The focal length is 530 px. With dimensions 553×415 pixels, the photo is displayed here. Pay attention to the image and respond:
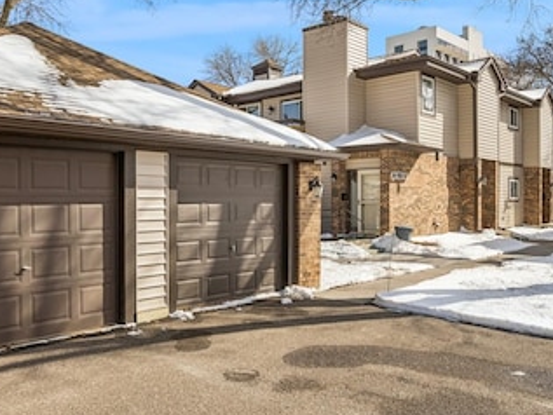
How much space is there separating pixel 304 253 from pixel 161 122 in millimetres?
3956

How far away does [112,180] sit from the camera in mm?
6910

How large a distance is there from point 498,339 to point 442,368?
1607 millimetres

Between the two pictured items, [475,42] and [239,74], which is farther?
[475,42]

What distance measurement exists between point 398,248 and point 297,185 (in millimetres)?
7273

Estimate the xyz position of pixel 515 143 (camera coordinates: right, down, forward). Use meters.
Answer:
(10.61, -2.94, 24.71)

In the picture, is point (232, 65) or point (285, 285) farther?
point (232, 65)

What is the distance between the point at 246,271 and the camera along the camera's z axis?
894 centimetres

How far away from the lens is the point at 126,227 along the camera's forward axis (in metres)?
6.95

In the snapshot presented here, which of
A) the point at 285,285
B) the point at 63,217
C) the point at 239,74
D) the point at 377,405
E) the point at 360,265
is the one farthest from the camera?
the point at 239,74

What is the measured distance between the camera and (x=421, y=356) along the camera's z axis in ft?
20.4

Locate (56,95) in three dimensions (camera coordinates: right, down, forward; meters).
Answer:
(-2.85, -1.46, 6.47)

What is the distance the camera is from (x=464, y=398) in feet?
16.4

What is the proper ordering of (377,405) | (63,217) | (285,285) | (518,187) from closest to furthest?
(377,405) < (63,217) < (285,285) < (518,187)

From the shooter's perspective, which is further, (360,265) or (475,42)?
(475,42)

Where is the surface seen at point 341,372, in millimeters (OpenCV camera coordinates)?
(634, 1673, 5580)

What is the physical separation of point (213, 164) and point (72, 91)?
243 cm

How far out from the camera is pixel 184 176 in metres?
7.79

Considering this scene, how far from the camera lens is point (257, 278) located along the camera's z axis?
9.15m

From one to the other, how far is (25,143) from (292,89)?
16071 millimetres

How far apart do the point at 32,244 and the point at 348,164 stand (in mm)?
13451

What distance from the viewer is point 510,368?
5912 millimetres

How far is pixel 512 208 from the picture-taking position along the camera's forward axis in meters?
24.3
